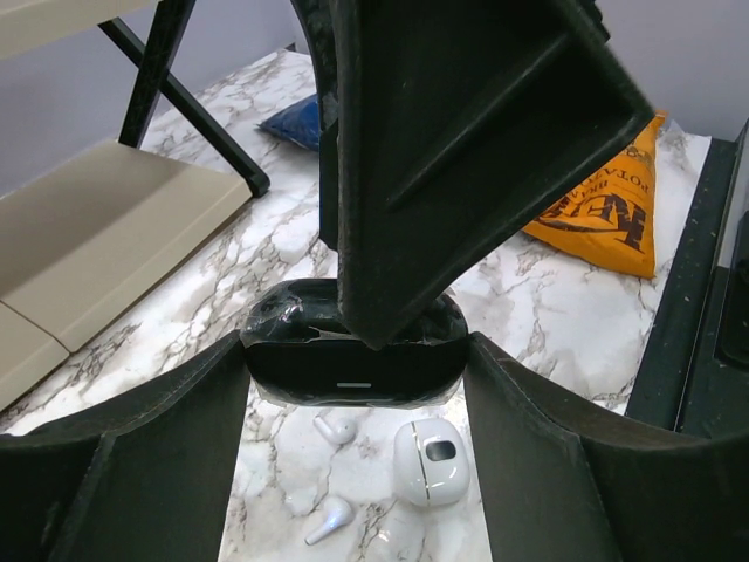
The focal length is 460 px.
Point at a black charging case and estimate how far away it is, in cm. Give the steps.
Pixel: (351, 377)
Edges: (241, 340), (468, 346)
Apparent size = √((468 - 241)² + (346 - 340)²) = 227 px
Real size ≈ 6.4 cm
Distance from the camera = focal length × real size / apparent size = 460 × 6.4 / 227 = 13.0 cm
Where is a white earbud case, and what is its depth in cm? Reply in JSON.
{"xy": [430, 460], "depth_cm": 28.1}
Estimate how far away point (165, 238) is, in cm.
43.6
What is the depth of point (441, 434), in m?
0.294
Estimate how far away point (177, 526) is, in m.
0.091
